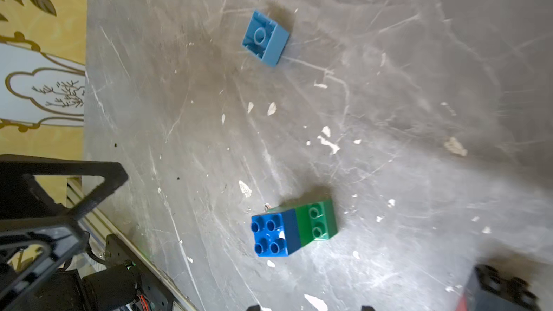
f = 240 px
The blue square brick at pixel (x=266, y=37) is roughly 3.9 cm across.
